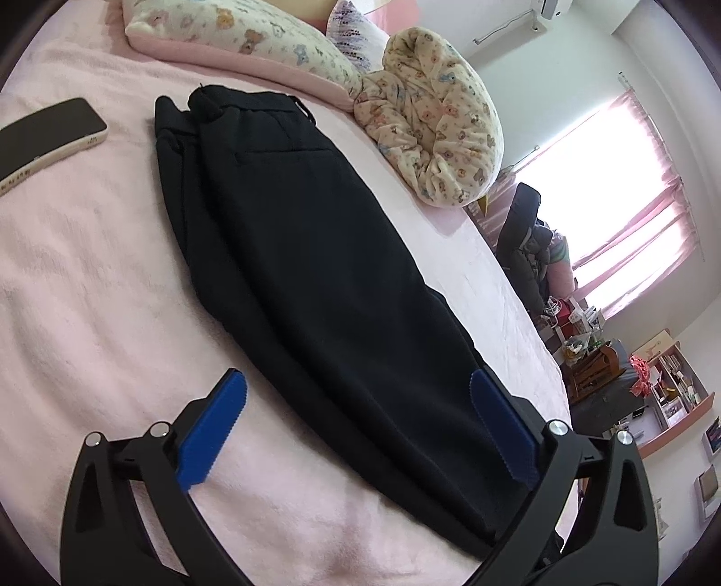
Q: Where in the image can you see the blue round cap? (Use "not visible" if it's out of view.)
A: not visible
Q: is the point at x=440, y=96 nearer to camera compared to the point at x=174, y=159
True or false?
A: False.
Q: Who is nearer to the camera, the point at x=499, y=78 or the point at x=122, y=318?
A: point at x=122, y=318
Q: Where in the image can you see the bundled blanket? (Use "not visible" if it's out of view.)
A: x=432, y=117
